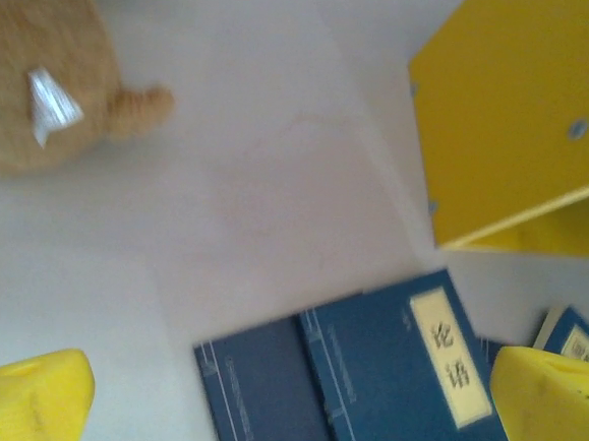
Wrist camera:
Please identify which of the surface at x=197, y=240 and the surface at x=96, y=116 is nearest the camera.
The surface at x=96, y=116.
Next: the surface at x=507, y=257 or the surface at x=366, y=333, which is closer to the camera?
The surface at x=366, y=333.
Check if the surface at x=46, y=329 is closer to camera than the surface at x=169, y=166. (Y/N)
Y.
